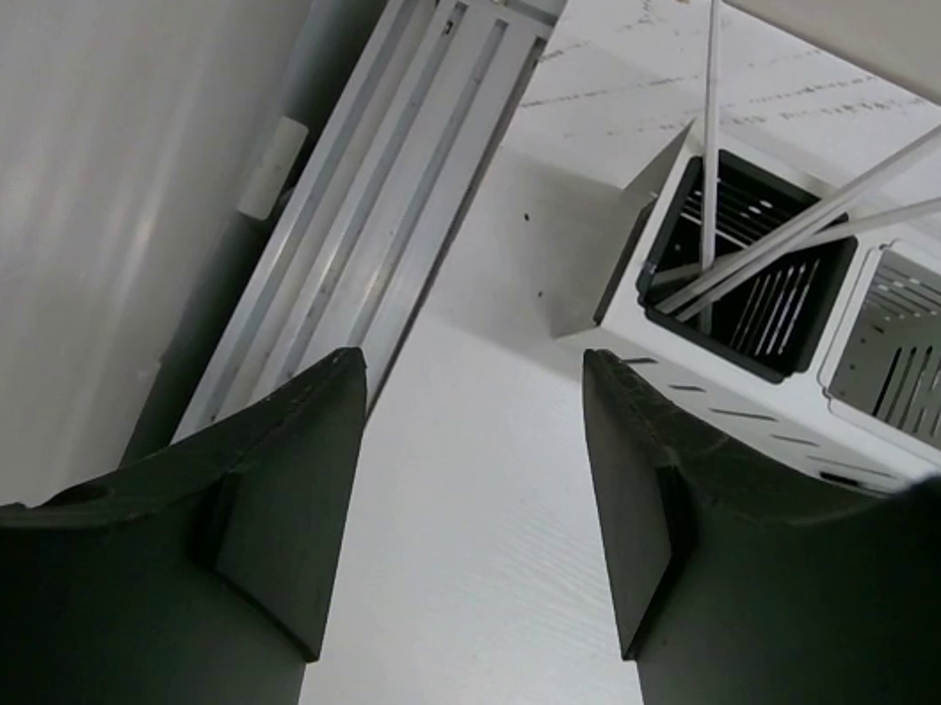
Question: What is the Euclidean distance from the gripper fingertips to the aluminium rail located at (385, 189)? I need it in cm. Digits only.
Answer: 31.6

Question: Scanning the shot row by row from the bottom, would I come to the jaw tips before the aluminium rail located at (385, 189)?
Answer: yes

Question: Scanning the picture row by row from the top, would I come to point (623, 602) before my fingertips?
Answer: no

